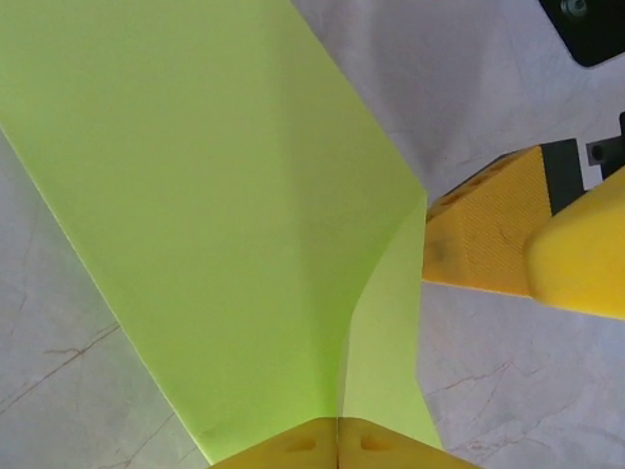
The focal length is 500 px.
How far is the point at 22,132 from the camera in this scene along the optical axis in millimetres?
118

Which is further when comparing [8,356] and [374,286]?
[374,286]

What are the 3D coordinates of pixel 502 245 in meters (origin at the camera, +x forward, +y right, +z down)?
(0.170, 0.066, 0.004)

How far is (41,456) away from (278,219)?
3.50 inches

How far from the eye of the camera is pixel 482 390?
219 mm

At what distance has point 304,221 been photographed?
0.545 feet

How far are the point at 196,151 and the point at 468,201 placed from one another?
0.293 ft

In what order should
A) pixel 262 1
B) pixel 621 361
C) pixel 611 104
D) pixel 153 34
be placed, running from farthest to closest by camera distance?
pixel 611 104 > pixel 621 361 > pixel 262 1 > pixel 153 34

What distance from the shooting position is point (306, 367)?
0.512ft

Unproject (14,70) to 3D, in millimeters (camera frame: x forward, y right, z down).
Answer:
(120, -69, -38)

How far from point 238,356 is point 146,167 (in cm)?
5.8

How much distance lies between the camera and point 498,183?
170 millimetres

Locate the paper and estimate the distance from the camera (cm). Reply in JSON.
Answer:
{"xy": [226, 193], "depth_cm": 15.0}

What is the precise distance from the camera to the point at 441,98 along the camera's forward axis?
23.5cm

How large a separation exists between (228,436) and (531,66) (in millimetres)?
284

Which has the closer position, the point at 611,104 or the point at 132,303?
the point at 132,303

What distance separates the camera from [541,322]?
0.868 feet

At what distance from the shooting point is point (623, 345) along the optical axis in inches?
13.21
